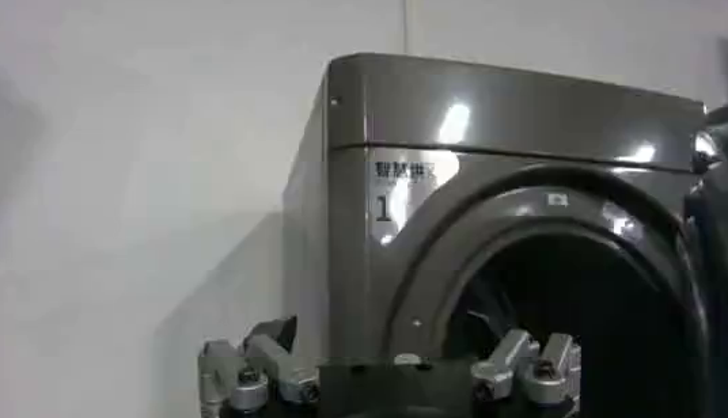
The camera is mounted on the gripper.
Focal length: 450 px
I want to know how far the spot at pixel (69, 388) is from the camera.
1065 mm
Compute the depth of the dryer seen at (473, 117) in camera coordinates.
627 mm
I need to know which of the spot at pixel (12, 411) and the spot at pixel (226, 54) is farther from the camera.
the spot at pixel (226, 54)
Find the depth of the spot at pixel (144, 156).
1267 mm
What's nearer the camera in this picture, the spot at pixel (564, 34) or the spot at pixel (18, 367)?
the spot at pixel (18, 367)
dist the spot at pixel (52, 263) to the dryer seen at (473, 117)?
1100 mm
